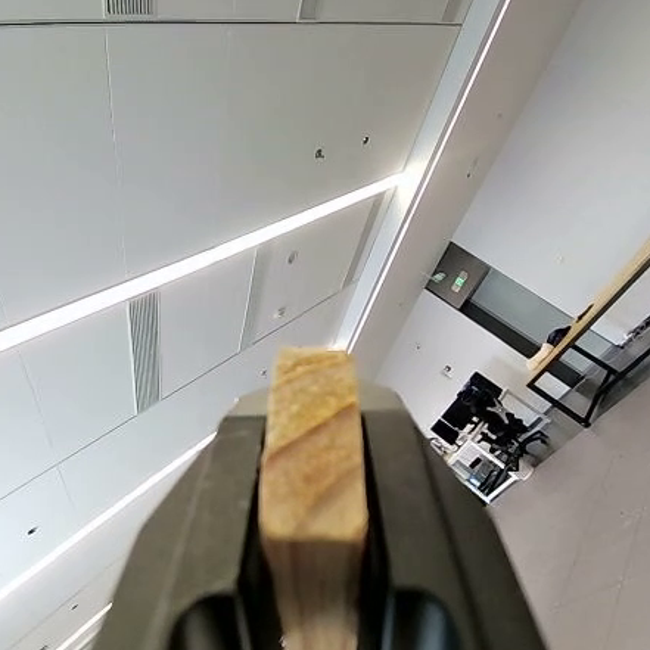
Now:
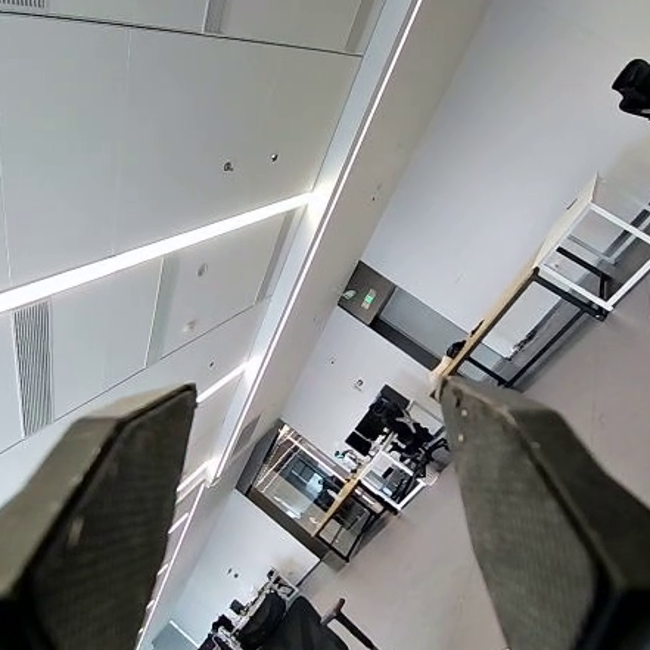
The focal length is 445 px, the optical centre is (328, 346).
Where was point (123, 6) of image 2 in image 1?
[222, 3]
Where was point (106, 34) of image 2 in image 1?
[208, 33]
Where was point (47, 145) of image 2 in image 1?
[157, 146]
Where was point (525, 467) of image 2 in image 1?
on the gripper
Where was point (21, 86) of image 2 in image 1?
[134, 92]
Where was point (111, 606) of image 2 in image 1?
on the gripper
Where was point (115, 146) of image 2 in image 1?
[216, 142]
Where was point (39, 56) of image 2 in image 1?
[148, 62]
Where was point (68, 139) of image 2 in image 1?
[175, 139]
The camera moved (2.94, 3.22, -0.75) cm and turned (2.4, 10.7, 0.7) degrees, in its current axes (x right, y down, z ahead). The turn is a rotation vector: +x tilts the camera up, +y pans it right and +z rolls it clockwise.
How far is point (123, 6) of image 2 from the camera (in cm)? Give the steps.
Same point in image 1: (222, 3)
Lens distortion: small
Without the rotation = (222, 3) rotated by (-2.4, -10.7, -0.7) degrees = (130, 13)
Parallax in x = 130 - 123 = 7 px, too small to triangulate
Estimated depth ≈ 155.9 cm
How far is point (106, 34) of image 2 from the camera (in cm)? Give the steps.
Same point in image 1: (208, 33)
Lens distortion: small
Without the rotation = (208, 33) rotated by (-2.4, -10.7, -0.7) degrees = (114, 41)
Parallax in x = 114 - 106 = 8 px, too small to triangulate
Estimated depth ≈ 157.3 cm
